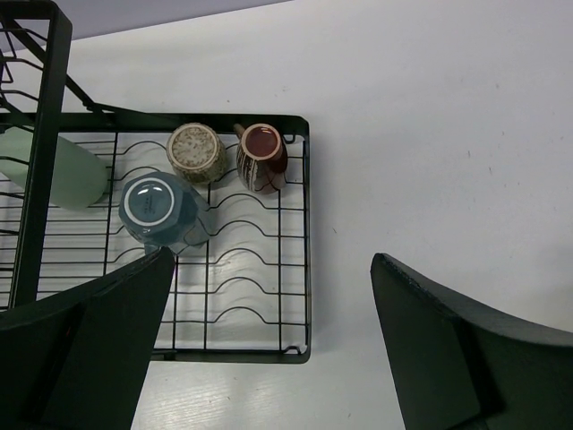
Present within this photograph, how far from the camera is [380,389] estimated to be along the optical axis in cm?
43.3

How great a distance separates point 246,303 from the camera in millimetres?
438

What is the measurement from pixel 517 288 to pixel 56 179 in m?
0.58

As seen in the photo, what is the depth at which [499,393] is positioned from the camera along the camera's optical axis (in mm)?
62

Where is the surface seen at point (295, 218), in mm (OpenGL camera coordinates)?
(13, -1, -470)

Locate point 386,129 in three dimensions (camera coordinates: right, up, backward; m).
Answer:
(0.144, 0.125, -0.497)

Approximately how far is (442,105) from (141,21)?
45.7 cm

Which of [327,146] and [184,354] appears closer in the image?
[184,354]

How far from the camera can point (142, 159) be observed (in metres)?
0.47

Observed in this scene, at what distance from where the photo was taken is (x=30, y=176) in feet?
0.72

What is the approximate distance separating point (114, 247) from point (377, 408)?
1.266 feet

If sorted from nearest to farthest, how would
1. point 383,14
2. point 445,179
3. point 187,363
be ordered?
point 187,363
point 445,179
point 383,14

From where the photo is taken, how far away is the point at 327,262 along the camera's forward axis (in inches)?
18.14

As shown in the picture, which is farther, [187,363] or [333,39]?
[333,39]

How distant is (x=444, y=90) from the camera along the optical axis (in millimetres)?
511

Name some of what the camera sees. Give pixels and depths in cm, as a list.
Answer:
- dish rack (306, 269): 45.4 cm

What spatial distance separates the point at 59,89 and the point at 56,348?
0.23 meters

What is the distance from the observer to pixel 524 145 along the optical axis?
499 millimetres
